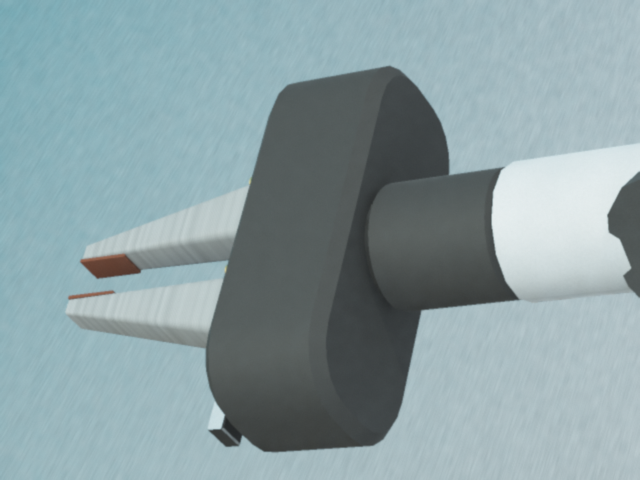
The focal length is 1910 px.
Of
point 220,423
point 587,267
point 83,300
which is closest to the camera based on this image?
point 587,267

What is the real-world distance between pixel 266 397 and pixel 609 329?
1.734m

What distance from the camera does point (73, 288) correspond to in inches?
90.45

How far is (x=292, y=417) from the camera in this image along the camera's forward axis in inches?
22.36

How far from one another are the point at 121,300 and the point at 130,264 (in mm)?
21

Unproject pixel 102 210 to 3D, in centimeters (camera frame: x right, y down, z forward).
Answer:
(-27.2, -3.7, 239.4)

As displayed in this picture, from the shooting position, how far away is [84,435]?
7.010 feet

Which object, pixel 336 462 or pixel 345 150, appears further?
pixel 336 462

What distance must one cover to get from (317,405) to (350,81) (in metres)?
0.112

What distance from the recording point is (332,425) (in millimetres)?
566

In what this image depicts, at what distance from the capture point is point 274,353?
56.1cm

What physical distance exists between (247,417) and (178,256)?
0.089m

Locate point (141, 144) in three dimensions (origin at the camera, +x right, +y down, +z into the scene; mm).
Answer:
(-232, -124, 2483)

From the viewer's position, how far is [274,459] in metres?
2.116

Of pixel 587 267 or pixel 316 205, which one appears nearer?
pixel 587 267

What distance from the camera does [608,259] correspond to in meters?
0.543

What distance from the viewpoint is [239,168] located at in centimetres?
245.3

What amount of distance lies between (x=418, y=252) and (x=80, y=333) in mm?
1707

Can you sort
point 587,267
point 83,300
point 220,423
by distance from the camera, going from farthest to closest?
point 83,300
point 220,423
point 587,267

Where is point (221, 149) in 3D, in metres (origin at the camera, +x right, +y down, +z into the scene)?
(-0.128, -0.117, 2.478)

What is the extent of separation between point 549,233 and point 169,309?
13.8cm

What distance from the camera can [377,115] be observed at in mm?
600

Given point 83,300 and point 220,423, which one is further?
point 83,300
